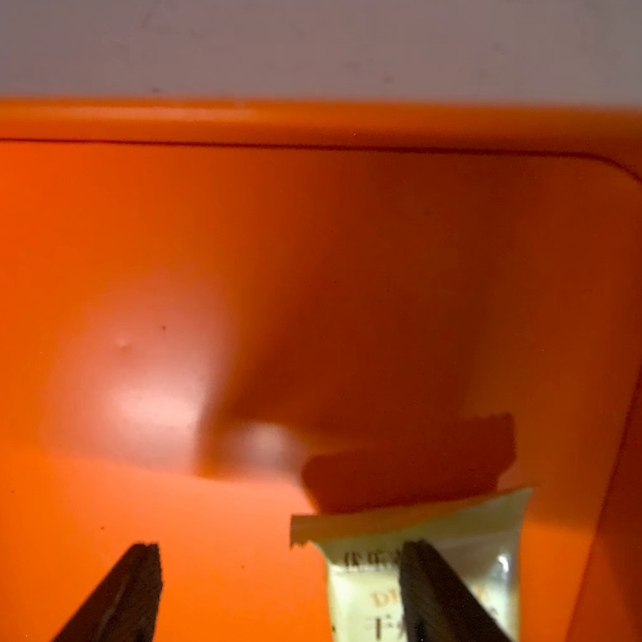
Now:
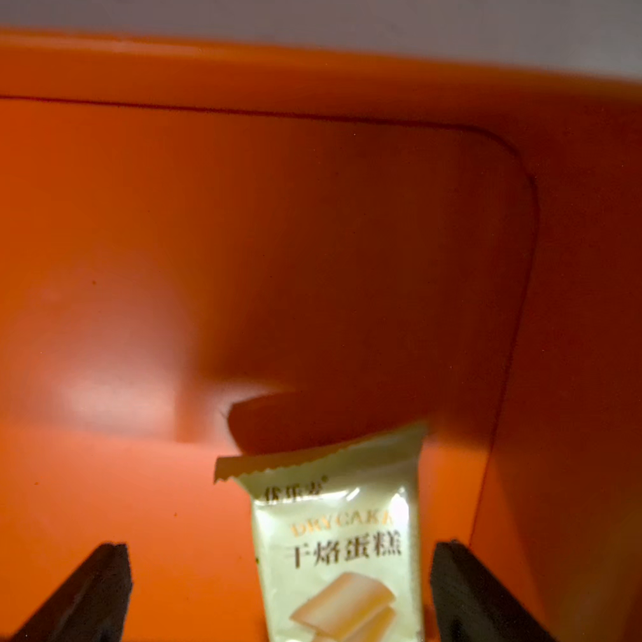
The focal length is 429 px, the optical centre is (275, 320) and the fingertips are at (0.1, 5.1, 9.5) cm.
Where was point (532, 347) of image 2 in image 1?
out of view
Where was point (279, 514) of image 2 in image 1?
[359, 582]
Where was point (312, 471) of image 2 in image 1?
[396, 537]
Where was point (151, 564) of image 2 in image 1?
[214, 617]
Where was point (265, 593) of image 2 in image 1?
out of view
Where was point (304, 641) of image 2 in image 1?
out of view
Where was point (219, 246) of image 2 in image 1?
[288, 286]
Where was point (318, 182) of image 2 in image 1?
[399, 217]
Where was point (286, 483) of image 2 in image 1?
[367, 549]
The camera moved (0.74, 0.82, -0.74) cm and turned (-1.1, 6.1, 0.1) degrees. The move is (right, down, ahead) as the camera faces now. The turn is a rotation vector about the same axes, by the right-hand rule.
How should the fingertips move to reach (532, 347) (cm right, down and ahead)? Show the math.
In image 1: out of view, so can't triangulate
Estimated depth ~ 10.2 cm
Right of the camera = (x - centre x) * depth / focal length = (532 - 275) * 10.2 / 429 = 6.1 cm
Down from the camera = (y - centre y) * depth / focal length = (347 - 320) * 10.2 / 429 = 0.6 cm
From the fingertips = (right, down, depth) - fingertips = (6.1, 0.6, 10.2) - (0.1, 5.1, 9.5) = (6.0, -4.5, 0.7) cm
Between the fingers? no
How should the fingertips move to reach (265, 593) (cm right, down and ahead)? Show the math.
In image 1: out of view, so can't triangulate
Estimated depth ~ 11.6 cm
Right of the camera ~ -0.3 cm
Down from the camera ~ 6.9 cm
From the fingertips = (right, down, depth) - fingertips = (-0.3, 6.9, 11.6) - (0.1, 5.1, 9.5) = (-0.4, 1.8, 2.1) cm
Between the fingers? no
